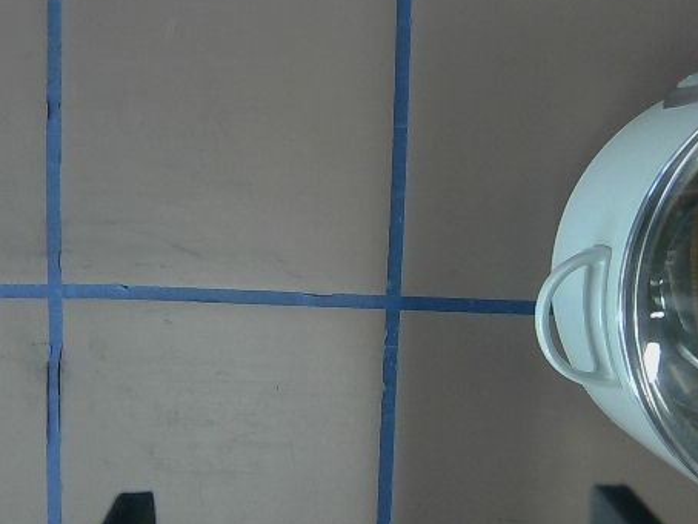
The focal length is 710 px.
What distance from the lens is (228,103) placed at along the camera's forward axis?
0.480 meters

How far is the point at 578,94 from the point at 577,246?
0.123 metres

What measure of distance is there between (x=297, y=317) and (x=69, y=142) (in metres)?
0.200

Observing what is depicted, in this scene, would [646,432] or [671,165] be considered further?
[646,432]

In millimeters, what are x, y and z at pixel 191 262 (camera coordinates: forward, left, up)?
(491, 110, 0)

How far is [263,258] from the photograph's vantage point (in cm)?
49.1

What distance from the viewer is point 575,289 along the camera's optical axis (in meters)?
0.398

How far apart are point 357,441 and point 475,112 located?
0.790 ft

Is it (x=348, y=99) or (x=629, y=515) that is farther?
(x=348, y=99)

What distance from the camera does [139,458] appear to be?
1.659 ft

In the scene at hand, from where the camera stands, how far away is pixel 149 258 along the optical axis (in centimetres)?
49.1

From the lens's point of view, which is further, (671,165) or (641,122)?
(641,122)

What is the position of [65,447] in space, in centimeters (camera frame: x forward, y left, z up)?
(50.6, 20.4, -13.4)

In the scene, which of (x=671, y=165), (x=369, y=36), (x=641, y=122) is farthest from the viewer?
(x=369, y=36)

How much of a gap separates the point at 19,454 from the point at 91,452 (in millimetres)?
54

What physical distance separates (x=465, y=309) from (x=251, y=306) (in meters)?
0.147

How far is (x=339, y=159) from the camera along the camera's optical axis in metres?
0.483

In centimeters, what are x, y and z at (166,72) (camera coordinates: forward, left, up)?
(47.9, 12.5, 13.0)

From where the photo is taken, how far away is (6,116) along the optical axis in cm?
48.3

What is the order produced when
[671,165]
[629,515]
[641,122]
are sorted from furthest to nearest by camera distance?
1. [641,122]
2. [671,165]
3. [629,515]

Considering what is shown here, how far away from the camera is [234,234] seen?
0.489 metres

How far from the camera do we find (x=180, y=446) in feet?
1.655

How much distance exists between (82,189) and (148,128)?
6.4cm
